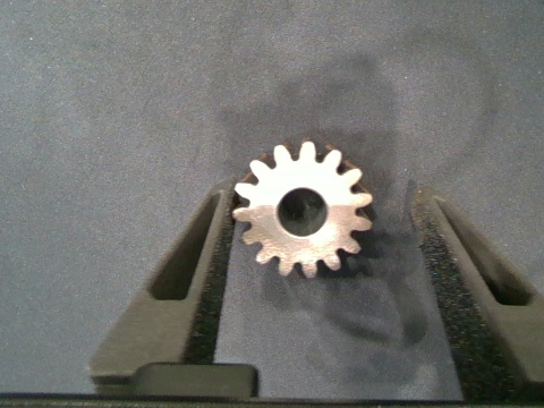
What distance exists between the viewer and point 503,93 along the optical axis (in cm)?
12.2

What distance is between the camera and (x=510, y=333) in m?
0.068

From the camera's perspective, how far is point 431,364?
14.6cm

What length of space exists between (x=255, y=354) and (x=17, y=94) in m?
0.129

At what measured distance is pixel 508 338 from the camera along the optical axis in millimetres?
67

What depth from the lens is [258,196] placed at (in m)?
0.113

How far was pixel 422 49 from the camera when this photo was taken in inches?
4.72

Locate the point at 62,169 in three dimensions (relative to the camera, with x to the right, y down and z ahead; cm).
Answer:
(-7.5, -1.2, 13.6)

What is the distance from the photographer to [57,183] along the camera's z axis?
138 millimetres

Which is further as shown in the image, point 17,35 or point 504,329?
point 17,35

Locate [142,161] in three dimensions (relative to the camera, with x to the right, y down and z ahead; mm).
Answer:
(-46, -15, 134)

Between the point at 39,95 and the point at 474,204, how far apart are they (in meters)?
0.159

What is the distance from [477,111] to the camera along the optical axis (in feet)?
0.405

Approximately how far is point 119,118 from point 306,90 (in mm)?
66

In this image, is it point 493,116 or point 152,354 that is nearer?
point 152,354

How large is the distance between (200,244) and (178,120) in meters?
0.053

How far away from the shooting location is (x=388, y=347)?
0.478 feet

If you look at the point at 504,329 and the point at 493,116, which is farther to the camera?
the point at 493,116

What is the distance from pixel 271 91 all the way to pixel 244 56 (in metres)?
0.015

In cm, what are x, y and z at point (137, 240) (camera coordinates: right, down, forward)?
(-5.0, 1.4, 14.1)
